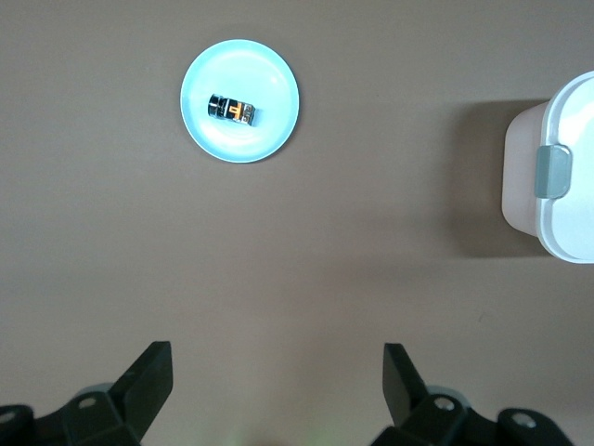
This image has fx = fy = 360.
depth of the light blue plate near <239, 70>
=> 565 millimeters
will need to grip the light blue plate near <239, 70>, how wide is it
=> 185 millimeters
